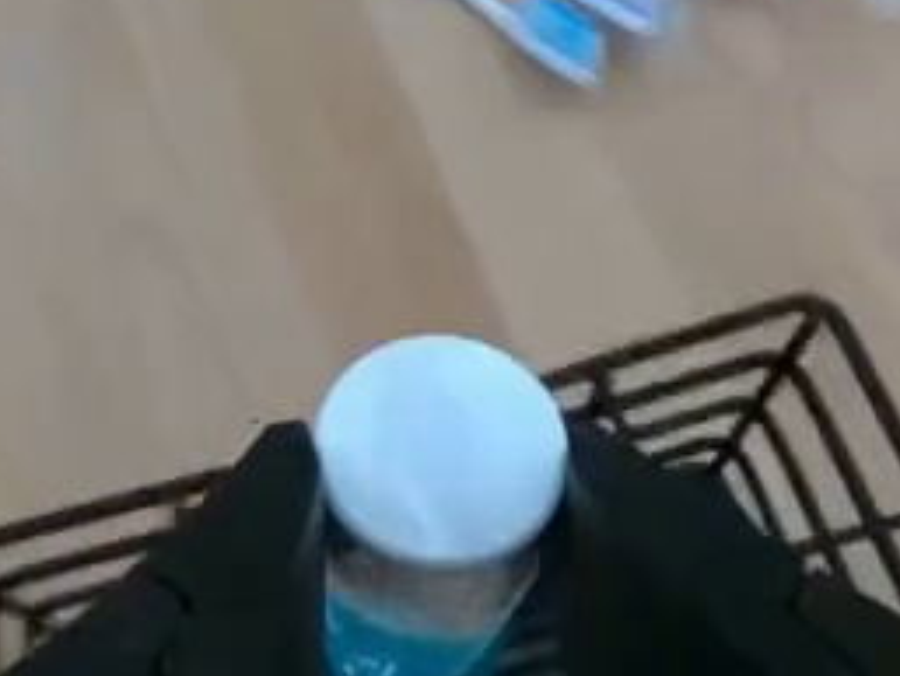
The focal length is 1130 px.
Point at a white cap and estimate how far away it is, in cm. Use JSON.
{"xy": [435, 425], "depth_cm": 9.9}
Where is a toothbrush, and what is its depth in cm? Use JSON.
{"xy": [544, 26], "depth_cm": 32.6}
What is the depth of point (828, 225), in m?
0.30
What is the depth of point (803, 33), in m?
0.33
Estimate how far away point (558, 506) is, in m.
0.09
